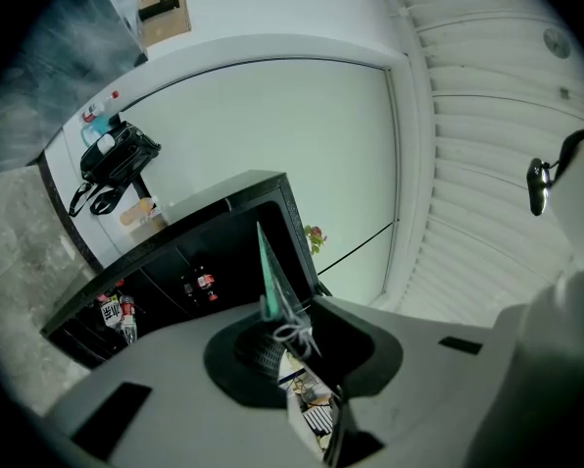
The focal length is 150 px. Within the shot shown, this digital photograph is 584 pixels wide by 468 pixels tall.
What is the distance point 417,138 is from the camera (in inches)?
41.72

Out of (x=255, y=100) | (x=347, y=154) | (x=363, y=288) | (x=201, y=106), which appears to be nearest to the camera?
(x=201, y=106)

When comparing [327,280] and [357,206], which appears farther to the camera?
[327,280]

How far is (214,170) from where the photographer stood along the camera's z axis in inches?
27.88

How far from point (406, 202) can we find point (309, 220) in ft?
4.586

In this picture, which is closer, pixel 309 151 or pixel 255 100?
pixel 255 100

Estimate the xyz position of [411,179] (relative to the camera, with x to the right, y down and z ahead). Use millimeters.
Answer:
(1373, -624, 1351)

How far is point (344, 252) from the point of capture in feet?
4.941

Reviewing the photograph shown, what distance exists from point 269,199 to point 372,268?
222.3 cm

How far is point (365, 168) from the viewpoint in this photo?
116.9 cm

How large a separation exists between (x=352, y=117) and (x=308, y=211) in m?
0.837

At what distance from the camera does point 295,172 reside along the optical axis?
0.918 meters

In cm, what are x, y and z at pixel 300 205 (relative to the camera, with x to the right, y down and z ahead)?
(5.9, -20.3, 103.9)

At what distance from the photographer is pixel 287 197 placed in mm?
267

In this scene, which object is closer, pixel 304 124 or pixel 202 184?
pixel 202 184

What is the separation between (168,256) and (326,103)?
125.5 cm

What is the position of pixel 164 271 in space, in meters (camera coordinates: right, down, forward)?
(-0.503, 0.151, 0.476)

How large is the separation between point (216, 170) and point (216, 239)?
16.52 inches

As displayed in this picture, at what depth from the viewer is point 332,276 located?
5.247 ft

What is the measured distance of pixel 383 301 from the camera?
8.495 ft

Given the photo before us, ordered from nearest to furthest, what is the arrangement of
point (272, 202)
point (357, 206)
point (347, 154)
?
point (272, 202), point (347, 154), point (357, 206)

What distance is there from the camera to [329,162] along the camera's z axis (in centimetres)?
99.5

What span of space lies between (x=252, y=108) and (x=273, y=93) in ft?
0.546
